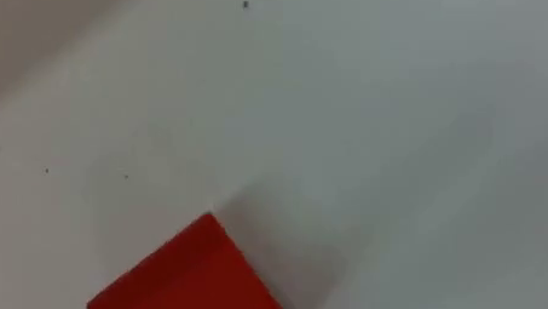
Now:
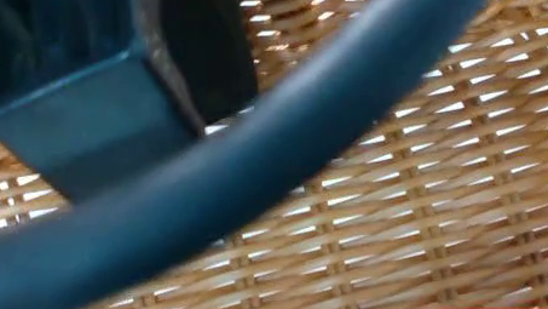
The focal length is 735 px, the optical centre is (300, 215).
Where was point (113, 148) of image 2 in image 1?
moved
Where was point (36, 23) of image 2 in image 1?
moved
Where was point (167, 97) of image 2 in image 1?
moved
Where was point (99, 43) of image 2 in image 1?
moved
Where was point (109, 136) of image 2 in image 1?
moved
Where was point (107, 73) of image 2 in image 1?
moved
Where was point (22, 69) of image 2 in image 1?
moved
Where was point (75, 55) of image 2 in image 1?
moved
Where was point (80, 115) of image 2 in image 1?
moved
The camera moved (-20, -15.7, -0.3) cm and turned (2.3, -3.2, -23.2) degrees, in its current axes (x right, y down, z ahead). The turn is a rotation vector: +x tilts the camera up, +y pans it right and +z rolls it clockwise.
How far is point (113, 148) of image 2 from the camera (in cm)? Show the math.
Same point in image 1: it moved, so can't triangulate
Depth by eye: about 10.2 cm
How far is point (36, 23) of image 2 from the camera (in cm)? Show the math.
Same point in image 1: it moved, so can't triangulate
Depth by eye: about 9.6 cm
